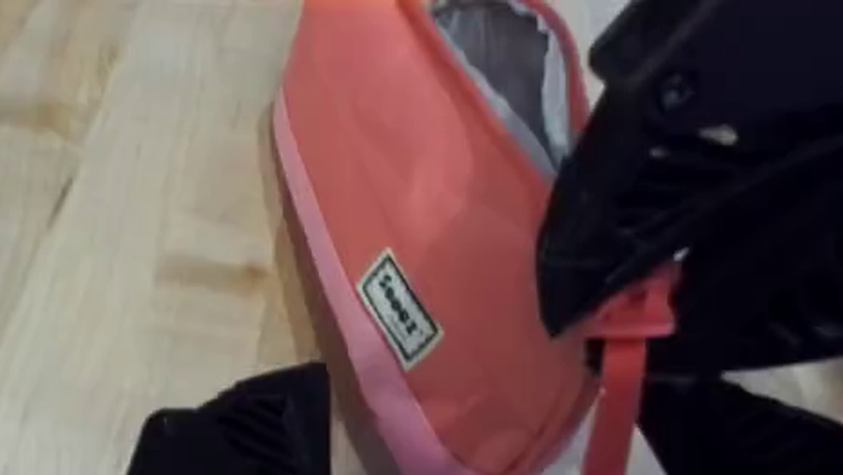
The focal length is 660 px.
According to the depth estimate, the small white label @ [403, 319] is 23 centimeters from the camera.
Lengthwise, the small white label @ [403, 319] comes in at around 4 centimeters.
